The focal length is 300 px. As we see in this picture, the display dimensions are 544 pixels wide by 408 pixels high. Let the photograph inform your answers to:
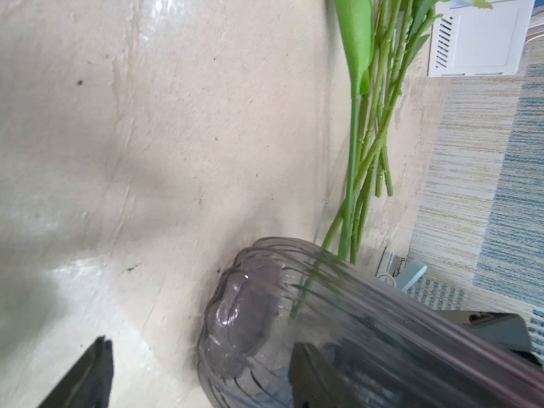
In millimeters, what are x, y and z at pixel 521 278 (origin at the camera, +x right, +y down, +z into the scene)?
(428, 121, 662)

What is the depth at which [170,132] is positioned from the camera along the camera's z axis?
114 millimetres

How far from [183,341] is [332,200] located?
17.0cm

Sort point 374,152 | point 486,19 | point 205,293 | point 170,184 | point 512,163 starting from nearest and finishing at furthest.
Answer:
point 170,184
point 205,293
point 374,152
point 486,19
point 512,163

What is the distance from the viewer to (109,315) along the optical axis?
0.353 feet

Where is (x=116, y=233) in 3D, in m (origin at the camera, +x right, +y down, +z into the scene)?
(-0.057, 0.010, 0.103)

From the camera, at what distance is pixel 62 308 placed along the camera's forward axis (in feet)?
0.30

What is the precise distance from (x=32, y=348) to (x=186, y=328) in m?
0.07

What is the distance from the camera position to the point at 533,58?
66.0 centimetres

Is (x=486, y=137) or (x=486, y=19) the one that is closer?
(x=486, y=19)

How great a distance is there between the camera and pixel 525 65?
665 mm

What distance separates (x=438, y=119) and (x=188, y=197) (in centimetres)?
61.2

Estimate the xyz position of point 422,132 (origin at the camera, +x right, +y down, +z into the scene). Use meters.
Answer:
(0.226, -0.108, 0.534)

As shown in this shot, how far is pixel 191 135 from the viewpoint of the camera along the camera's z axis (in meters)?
0.12

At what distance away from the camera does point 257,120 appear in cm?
16.0

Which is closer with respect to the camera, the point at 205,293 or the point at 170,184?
the point at 170,184

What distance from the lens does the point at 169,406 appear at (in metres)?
0.15

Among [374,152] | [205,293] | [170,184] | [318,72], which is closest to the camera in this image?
[170,184]

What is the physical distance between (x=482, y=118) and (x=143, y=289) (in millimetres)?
750

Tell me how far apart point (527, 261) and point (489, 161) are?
6.92 inches

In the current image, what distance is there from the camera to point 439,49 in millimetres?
446

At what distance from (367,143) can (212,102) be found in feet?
0.61

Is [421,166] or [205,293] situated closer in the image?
[205,293]
